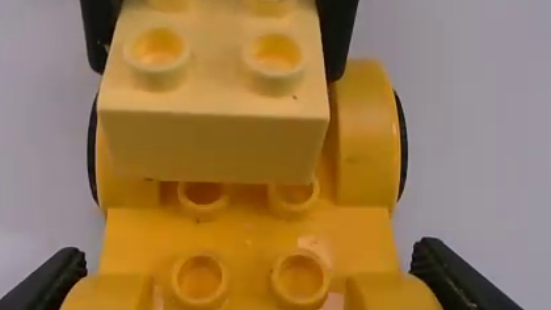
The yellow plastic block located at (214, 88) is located 0.041 metres from the end effector's fingertips.
